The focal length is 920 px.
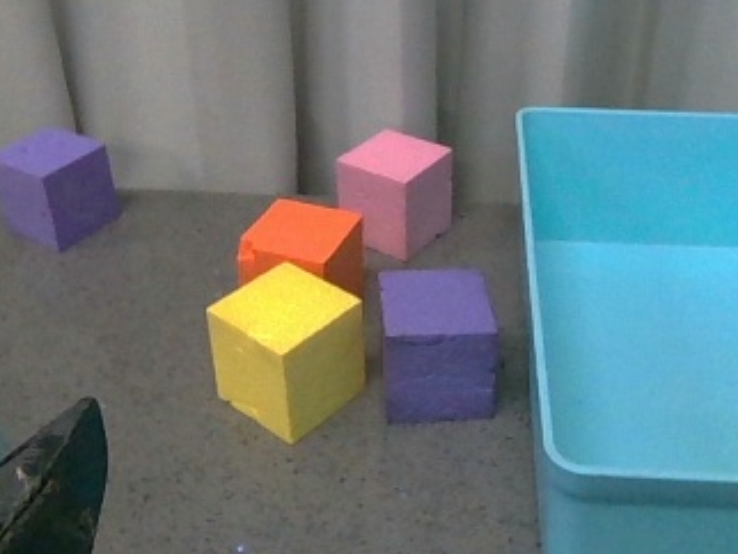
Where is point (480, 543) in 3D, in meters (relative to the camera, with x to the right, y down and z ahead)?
(0.052, 0.124, 0.433)

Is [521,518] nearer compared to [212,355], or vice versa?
[521,518]

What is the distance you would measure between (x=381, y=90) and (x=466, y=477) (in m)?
0.318

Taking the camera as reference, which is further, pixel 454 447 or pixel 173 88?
pixel 173 88

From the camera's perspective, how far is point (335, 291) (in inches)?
19.48

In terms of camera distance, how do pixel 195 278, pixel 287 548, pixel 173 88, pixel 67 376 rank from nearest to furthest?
pixel 287 548
pixel 67 376
pixel 195 278
pixel 173 88

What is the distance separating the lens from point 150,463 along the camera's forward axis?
481 millimetres

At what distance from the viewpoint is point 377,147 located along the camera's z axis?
0.652 meters

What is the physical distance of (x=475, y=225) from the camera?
0.680 m

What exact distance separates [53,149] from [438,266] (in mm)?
288

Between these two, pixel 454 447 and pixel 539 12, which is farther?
pixel 539 12

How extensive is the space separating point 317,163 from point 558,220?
0.206m

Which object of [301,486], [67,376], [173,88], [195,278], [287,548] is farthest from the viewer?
[173,88]

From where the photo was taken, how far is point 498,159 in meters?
0.725

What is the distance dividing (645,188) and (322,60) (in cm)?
25.7

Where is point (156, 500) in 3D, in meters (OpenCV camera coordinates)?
(-0.104, 0.110, 0.460)

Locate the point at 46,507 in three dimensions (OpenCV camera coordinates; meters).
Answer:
(-0.030, 0.021, 0.087)

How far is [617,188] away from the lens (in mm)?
629

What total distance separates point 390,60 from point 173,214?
7.95 inches

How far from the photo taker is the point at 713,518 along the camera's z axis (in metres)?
0.340

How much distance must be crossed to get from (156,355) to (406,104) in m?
0.261

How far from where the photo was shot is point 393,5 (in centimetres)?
63.0

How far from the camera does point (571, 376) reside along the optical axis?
52.7 cm
